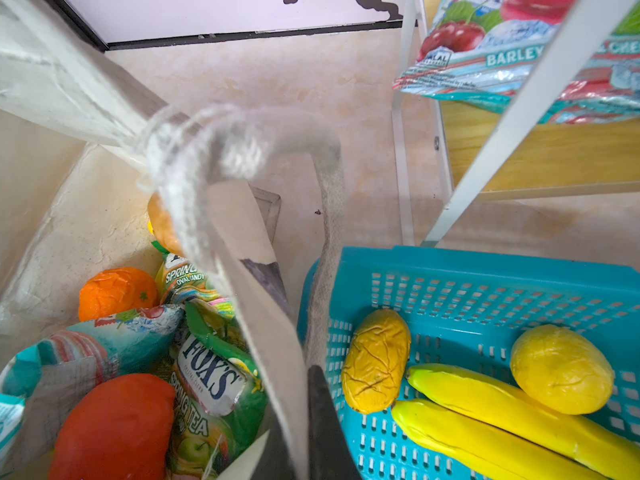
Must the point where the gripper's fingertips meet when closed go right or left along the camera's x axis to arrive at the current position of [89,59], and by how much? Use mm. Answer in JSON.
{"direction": "left", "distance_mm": 49}

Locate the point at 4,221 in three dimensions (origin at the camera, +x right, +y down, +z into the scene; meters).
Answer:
(-0.217, -0.012, 0.172)

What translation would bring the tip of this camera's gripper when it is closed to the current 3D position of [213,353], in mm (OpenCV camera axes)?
(-73, 33, 103)

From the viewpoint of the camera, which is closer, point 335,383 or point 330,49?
point 335,383

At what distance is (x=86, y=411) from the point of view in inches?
6.10

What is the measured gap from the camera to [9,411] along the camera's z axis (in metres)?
0.135

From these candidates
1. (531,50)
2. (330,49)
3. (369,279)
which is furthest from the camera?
(330,49)

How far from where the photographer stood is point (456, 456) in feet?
0.725

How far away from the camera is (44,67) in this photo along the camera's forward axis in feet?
0.238

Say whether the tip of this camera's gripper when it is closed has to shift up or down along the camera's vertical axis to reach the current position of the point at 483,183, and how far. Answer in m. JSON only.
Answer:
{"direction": "up", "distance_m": 0.071}

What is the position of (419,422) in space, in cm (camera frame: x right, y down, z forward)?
(7.7, 13.3, 22.2)

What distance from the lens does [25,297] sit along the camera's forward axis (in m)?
0.188

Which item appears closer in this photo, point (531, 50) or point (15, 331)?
point (531, 50)

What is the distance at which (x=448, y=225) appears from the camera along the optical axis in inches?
6.89

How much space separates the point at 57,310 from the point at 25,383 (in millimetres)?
76

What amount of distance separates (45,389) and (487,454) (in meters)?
0.300

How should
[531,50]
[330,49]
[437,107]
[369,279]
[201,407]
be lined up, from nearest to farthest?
[531,50]
[437,107]
[201,407]
[369,279]
[330,49]

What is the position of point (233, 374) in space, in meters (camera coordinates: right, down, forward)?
(-0.059, 0.084, 0.182)

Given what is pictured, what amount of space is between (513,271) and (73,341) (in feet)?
0.955

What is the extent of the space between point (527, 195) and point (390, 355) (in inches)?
5.75

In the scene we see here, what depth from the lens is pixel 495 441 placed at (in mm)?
219

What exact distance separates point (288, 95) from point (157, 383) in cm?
37.4

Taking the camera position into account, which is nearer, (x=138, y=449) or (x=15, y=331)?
(x=138, y=449)

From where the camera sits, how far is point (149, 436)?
16.3cm

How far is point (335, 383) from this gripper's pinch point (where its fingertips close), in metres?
0.157

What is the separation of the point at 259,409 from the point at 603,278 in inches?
8.71

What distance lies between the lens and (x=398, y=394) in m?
0.230
